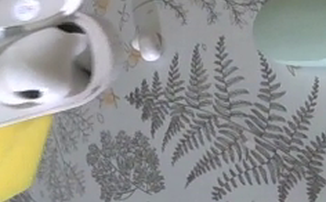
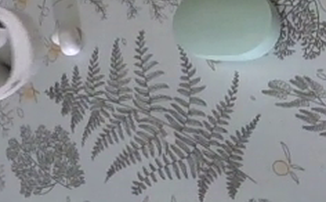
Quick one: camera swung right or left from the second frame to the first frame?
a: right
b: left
b: left
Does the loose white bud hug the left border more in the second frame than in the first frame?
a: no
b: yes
b: yes
